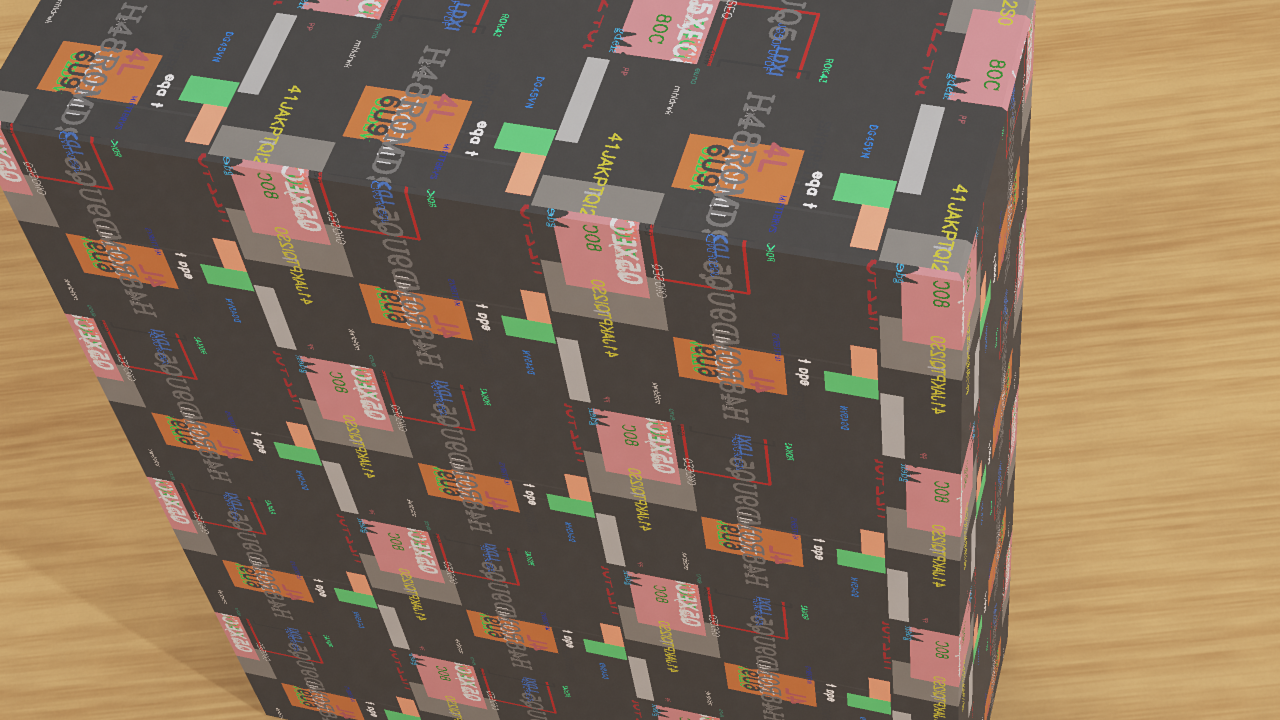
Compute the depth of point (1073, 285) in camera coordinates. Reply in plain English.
Seen from the camera, point (1073, 285) lies at a depth of 578 mm.

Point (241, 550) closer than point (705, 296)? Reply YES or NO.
NO

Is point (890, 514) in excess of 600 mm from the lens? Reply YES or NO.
NO

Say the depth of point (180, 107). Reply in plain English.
The distance between the lens and point (180, 107) is 365 mm.

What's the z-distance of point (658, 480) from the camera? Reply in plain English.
Relative to the camera, point (658, 480) sits at a depth of 398 mm.

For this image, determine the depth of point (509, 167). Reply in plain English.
From the lens, point (509, 167) is about 351 mm away.

